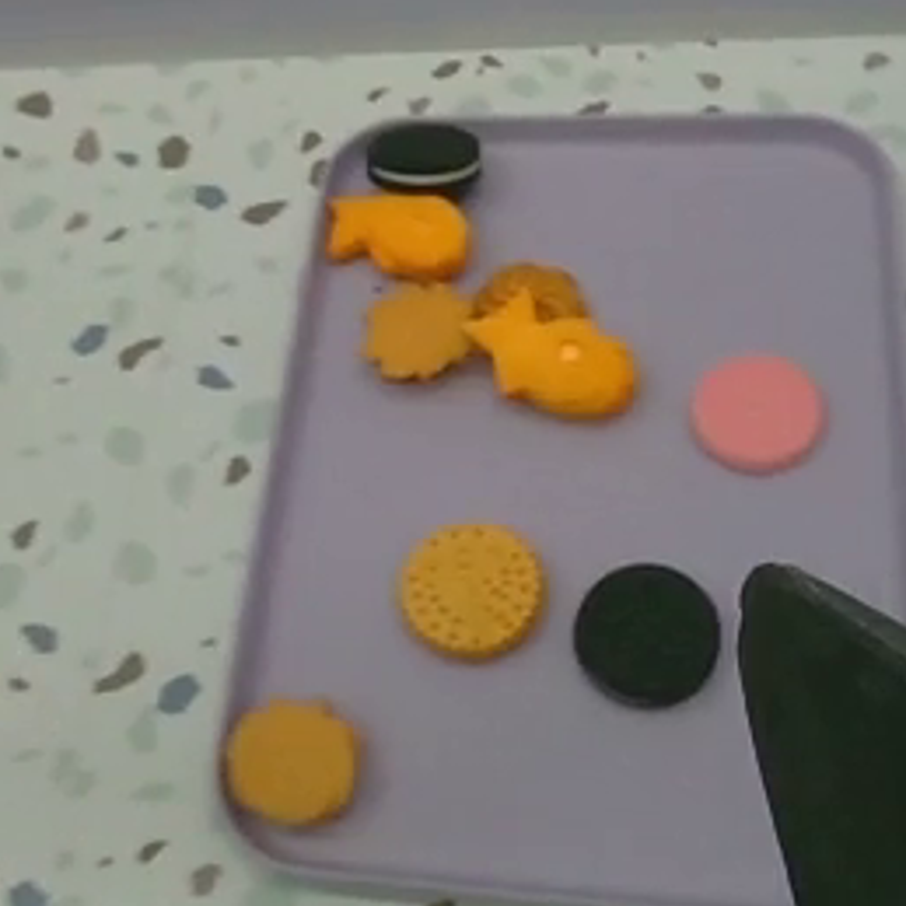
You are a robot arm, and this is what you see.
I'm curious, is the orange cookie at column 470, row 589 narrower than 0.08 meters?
Yes.

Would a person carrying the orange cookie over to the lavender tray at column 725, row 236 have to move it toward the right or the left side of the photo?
Right.

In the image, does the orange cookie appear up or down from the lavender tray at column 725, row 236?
Down.

